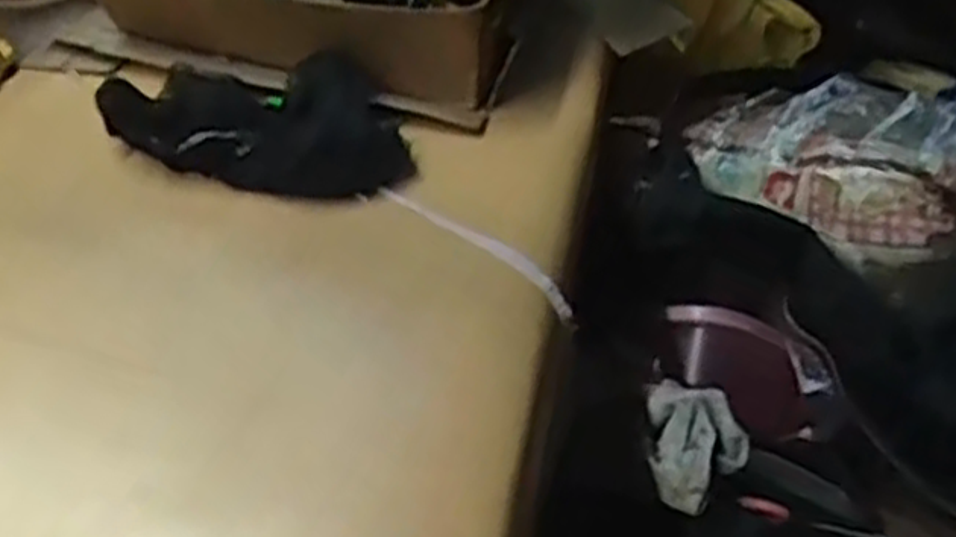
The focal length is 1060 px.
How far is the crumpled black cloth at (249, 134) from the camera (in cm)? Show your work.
Edges: (106, 132), (372, 103)
True size ≈ 13.5 cm
Size in pixels = √((372 − 106)² + (132 − 103)²) = 268 px
Depth = focal length × true size / size in pixels = 1060 × 13.5 / 268 = 53.4 cm
